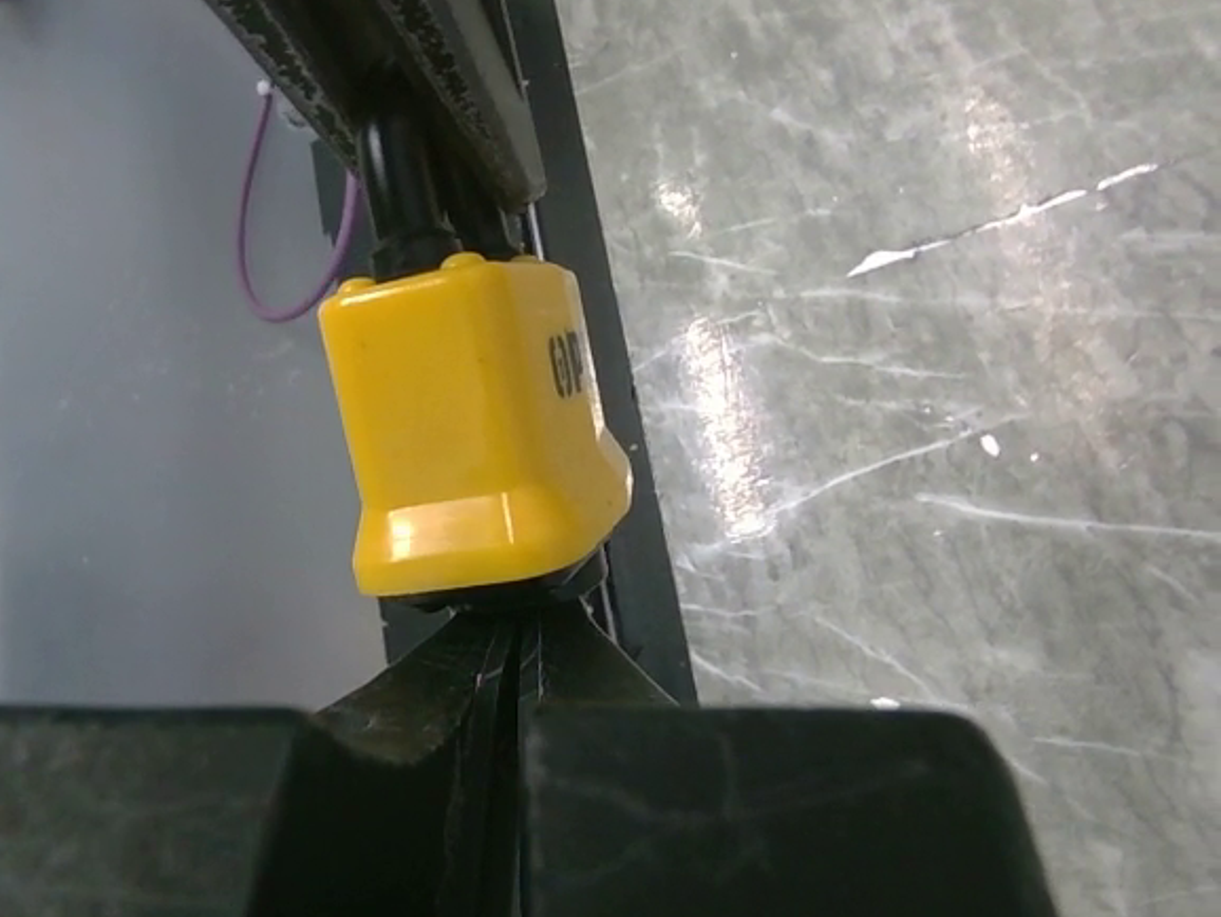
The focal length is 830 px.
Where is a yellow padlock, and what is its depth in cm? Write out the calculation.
Pixel: (491, 468)
Endpoints: (455, 256), (500, 581)
Apparent size = √((500 − 455)² + (581 − 256)²) = 328 px
Real size ≈ 3.5 cm
Depth = focal length × real size ÷ apparent size = 830 × 3.5 ÷ 328 = 8.9 cm
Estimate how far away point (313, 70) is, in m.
0.09
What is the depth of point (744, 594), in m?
0.34
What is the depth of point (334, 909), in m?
0.04
